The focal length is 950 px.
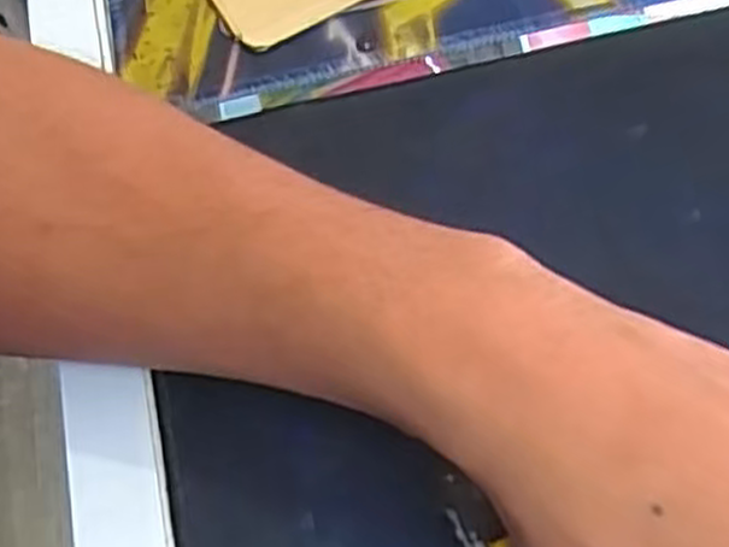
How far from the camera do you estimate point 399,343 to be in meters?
0.23

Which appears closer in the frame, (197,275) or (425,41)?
(197,275)

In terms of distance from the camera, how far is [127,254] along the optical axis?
244 millimetres

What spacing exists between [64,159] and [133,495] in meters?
0.10

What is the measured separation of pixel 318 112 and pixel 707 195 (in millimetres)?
132

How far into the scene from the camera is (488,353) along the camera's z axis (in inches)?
8.72

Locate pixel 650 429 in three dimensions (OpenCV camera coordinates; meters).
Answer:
(0.061, 0.033, 0.210)

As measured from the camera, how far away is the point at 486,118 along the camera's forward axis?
32.5 centimetres

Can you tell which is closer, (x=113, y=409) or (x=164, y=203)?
(x=164, y=203)

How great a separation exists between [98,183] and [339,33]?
126mm

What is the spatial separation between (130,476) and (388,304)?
104 mm

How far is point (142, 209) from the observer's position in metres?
0.24

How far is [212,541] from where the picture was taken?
0.27 metres

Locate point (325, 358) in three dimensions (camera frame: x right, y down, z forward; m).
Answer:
(-0.010, 0.020, 0.235)

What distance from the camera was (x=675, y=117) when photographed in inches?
12.58

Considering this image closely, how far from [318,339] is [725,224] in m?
0.15

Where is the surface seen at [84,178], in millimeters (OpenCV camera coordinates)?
(-75, -25, 249)

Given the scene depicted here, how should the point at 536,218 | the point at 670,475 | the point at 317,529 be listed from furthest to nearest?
the point at 536,218 > the point at 317,529 > the point at 670,475

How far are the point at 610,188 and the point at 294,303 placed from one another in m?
0.13

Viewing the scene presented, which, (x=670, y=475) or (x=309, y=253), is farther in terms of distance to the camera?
(x=309, y=253)

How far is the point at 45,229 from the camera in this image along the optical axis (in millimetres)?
246

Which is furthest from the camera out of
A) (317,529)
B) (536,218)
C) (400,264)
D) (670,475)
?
(536,218)

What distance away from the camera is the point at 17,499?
1.30 metres
